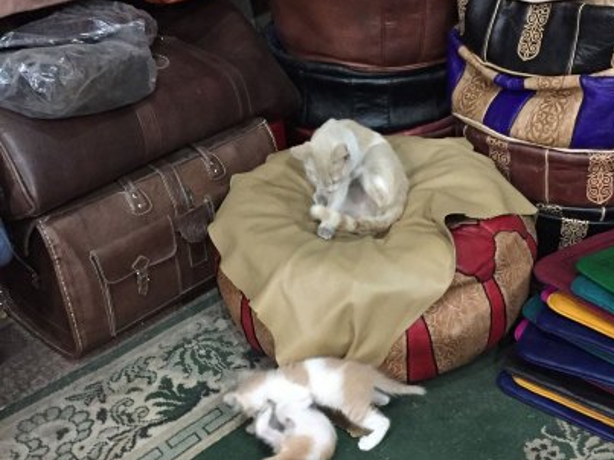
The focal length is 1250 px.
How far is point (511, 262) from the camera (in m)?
2.068
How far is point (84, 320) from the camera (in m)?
2.093
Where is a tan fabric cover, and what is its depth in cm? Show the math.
Location: (352, 267)
Edge pixels: (239, 288), (520, 194)
Apparent size = √((520 − 239)² + (288 − 194)²) = 296 px
Real size ≈ 47.5 cm
Distance = focal length × real size / apparent size = 1250 × 47.5 / 296 = 200.6 cm
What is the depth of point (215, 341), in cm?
216.8
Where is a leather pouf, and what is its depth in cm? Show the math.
Location: (456, 309)
Edge pixels: (252, 346), (529, 276)
Apparent size = √((529 − 252)² + (346 − 276)²) = 286 px
Real size ≈ 46.2 cm
Distance = focal length × real size / apparent size = 1250 × 46.2 / 286 = 201.9 cm
